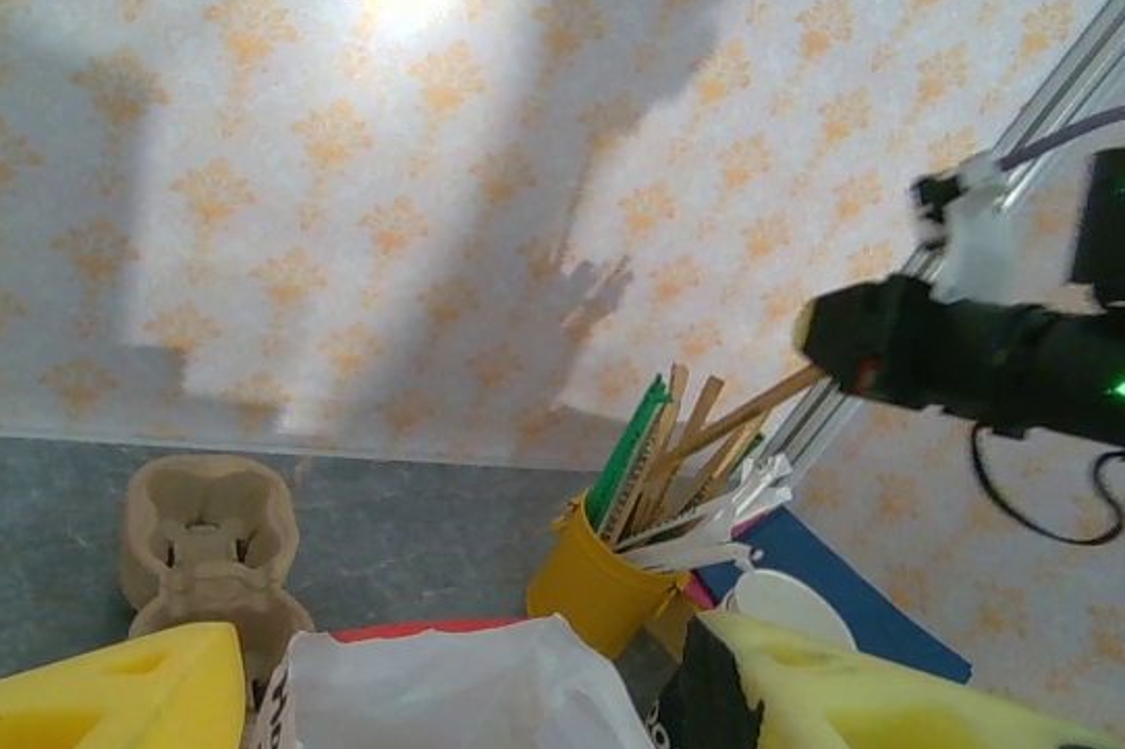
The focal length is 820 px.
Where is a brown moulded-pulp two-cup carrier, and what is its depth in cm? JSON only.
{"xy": [208, 540], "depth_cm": 56.5}
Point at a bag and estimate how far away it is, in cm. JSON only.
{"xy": [434, 739], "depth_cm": 36.9}
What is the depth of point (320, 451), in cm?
76.9
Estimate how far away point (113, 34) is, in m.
0.51
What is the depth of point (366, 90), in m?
0.58
